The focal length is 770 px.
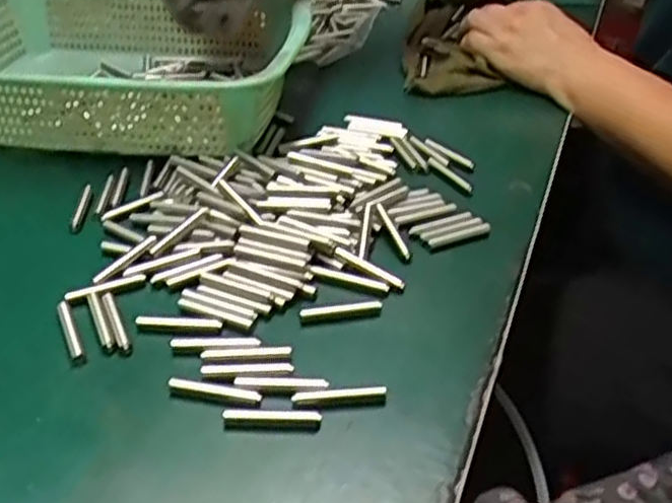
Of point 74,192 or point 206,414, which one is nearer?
point 206,414

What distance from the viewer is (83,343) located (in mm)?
427

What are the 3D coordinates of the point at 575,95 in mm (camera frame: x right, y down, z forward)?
(208, -136, 689)

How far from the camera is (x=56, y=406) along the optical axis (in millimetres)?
388

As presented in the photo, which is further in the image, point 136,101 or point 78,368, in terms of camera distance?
point 136,101

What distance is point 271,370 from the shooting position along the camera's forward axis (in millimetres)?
405

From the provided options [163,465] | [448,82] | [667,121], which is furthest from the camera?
[448,82]

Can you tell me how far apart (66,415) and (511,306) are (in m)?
0.261

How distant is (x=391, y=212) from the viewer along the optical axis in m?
0.538

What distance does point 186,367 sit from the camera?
0.412 m

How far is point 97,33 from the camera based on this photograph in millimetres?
745

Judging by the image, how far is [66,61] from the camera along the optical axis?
0.724m

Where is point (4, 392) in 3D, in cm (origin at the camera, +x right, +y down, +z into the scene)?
(-17.3, 7.4, 39.6)

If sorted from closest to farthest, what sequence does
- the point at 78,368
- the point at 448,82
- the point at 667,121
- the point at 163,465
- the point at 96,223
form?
the point at 163,465 < the point at 78,368 < the point at 96,223 < the point at 667,121 < the point at 448,82

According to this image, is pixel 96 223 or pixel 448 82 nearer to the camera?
pixel 96 223

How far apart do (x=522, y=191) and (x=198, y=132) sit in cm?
24.1

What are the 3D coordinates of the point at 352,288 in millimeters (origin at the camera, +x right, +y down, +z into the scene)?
(10, 22, 470)

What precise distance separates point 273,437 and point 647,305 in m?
0.407

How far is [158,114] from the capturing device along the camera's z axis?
0.553m

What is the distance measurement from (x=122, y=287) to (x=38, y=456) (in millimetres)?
128

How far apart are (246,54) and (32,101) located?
8.52 inches

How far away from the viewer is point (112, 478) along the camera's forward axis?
0.354 metres

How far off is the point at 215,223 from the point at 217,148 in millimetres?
91
